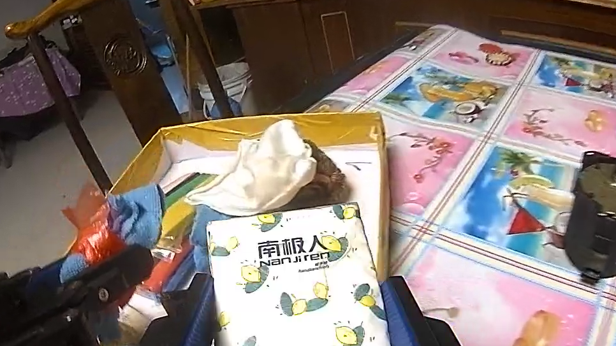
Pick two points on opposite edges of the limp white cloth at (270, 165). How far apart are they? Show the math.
Actual size ≈ 7.5 cm
Endpoints: (221, 212), (301, 137)
Apparent size = sqrt((301 - 221)^2 + (212 - 137)^2) = 110 px
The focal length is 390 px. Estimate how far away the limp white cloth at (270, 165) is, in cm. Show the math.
Depth = focal length * actual size / apparent size = 390 * 7.5 / 110 = 26.6 cm
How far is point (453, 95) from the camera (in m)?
0.442
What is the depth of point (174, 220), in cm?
28.0
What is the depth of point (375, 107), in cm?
44.1
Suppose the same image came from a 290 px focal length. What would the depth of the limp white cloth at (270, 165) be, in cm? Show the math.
Depth = focal length * actual size / apparent size = 290 * 7.5 / 110 = 19.8 cm
